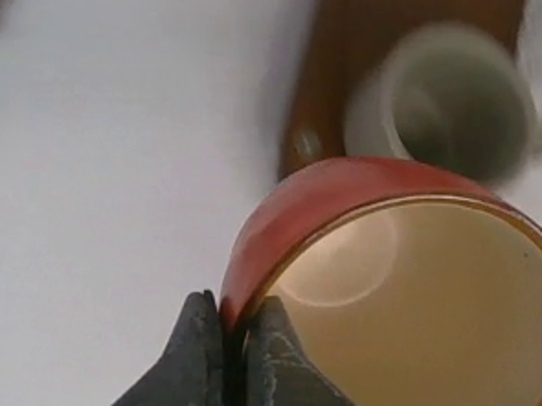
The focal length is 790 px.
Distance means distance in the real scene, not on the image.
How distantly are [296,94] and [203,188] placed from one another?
5.7cm

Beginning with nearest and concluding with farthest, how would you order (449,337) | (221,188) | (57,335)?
(449,337) → (57,335) → (221,188)

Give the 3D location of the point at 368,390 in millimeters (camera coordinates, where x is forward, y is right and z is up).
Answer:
(157, 19, -37)

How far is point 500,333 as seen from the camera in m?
0.153

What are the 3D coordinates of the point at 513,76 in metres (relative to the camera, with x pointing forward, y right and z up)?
(0.310, 0.094, 0.049)

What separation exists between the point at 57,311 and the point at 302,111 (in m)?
0.130

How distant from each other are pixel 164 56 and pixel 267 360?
0.260m

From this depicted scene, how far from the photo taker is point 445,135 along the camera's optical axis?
1.106 ft

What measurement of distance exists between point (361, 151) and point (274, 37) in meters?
0.088

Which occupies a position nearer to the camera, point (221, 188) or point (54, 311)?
point (54, 311)

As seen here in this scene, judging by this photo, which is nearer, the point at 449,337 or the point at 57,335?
the point at 449,337

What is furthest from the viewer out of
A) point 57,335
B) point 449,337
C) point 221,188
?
point 221,188

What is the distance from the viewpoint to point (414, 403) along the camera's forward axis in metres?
0.155

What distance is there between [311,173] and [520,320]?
49 millimetres

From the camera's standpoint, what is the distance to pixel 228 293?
138 millimetres

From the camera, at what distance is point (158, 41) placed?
34.8cm

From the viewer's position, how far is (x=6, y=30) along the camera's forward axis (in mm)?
327

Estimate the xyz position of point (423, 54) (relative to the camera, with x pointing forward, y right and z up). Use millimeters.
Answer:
(305, 58, 57)

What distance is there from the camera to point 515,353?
151 mm

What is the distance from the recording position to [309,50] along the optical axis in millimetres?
342

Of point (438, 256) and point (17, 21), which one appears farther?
point (17, 21)

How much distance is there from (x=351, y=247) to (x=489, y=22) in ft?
0.816

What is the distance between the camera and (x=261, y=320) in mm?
125
